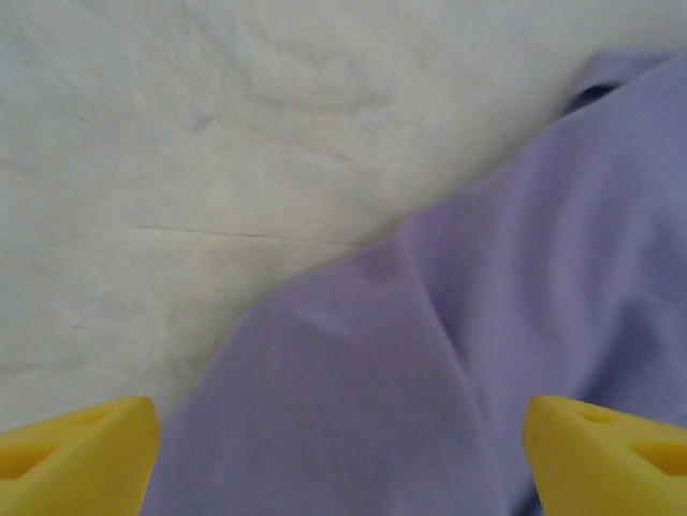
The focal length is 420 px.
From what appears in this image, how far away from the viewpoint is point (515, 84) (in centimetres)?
21.1

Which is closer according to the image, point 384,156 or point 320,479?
point 320,479

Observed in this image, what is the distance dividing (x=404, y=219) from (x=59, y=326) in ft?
0.504

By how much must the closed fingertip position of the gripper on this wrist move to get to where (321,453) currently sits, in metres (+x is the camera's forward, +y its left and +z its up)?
(0.064, 0.007, -0.037)

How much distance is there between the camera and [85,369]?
17.1 centimetres

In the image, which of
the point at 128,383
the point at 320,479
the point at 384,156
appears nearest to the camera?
the point at 320,479

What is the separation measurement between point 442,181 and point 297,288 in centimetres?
8.8

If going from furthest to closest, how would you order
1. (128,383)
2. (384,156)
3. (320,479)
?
(384,156) > (128,383) > (320,479)

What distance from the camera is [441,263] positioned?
183 millimetres

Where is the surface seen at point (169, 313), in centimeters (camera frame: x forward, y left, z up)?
(17.8, 7.1, -2.3)

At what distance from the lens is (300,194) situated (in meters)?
0.189

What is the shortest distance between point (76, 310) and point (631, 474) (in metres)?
0.185

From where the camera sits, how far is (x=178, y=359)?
179 millimetres

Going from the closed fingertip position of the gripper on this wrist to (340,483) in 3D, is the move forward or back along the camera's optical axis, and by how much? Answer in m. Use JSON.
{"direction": "forward", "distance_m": 0.060}

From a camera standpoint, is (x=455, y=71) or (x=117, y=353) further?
(x=455, y=71)

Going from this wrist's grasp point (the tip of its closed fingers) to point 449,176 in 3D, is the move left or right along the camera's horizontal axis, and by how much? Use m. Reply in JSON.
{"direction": "right", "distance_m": 0.053}

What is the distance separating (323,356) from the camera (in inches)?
6.50

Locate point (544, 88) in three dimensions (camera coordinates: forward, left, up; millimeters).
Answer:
(214, -106, 87)

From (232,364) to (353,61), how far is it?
0.473 feet

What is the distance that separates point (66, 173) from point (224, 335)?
3.64 inches

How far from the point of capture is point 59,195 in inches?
6.64

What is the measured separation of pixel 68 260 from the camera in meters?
0.170

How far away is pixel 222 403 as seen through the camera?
0.538 feet

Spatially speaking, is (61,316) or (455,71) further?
(455,71)

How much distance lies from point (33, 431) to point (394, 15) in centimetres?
20.7

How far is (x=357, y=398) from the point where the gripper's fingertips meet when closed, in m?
0.070

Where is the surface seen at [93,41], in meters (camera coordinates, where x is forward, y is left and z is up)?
(0.171, 0.100, 0.089)
